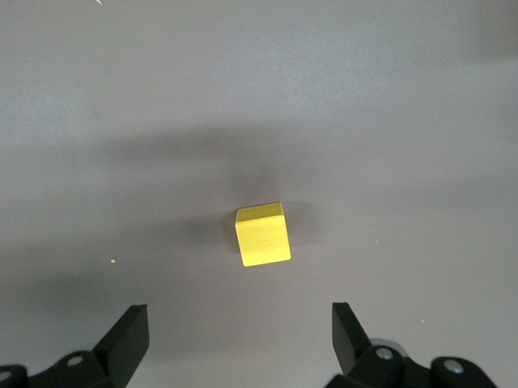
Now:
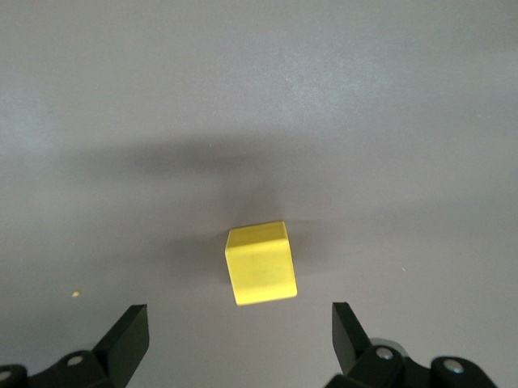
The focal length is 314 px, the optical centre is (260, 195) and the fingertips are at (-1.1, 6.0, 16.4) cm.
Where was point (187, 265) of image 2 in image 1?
[203, 237]
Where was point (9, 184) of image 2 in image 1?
[61, 172]
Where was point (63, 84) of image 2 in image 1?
[105, 91]
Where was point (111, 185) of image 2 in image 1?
[141, 172]
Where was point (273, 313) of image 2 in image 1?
[272, 272]
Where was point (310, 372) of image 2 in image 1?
[302, 326]
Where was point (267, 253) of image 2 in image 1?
[267, 226]
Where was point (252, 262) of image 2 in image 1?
[256, 233]
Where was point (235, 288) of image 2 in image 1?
[243, 252]
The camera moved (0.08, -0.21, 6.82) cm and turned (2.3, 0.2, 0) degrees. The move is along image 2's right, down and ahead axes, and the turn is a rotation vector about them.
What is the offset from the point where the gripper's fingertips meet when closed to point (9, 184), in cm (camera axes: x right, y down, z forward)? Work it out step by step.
Match in image 1: (61, 172)
Lens distortion: small
Without the rotation = (61, 172) rotated by (-2.3, -0.2, 0) degrees = (60, 185)
Disparity in x = 60 - 9 = 51 px
Pixels from centre = 60 - 260 = -200 px
Depth = (focal length * move right - pixels from centre * move ahead) / disparity = (314 * 0.08 - (-200) * 6.82) / 51 = (25.12 - (-1364)) / 51 = 1389.12 / 51 = 27.2 cm
Right of the camera: about -22.0 cm
Down from the camera: about -0.9 cm
From the fingertips = (right, down, depth) - fingertips = (-22.0, -0.9, 27.2) - (-1.1, 6.0, 16.4) = (-20.9, -6.9, 10.8) cm
Between the fingers? no
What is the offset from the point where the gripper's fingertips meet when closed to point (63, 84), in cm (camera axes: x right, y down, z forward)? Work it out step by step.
Match in image 1: (105, 91)
Lens distortion: small
Without the rotation = (105, 91) rotated by (-2.3, -0.2, 0) degrees = (106, 105)
Disparity in x = 106 - 63 = 43 px
Pixels from centre = 106 - 260 = -154 px
Depth = (focal length * move right - pixels from centre * move ahead) / disparity = (314 * 0.08 - (-154) * 6.82) / 43 = (25.12 - (-1050.28)) / 43 = 1075.4 / 43 = 25.0 cm
Right of the camera: about -15.9 cm
Down from the camera: about -9.0 cm
From the fingertips = (right, down, depth) - fingertips = (-15.9, -9.0, 25.0) - (-1.1, 6.0, 16.4) = (-14.8, -15.0, 8.6) cm
Between the fingers? no
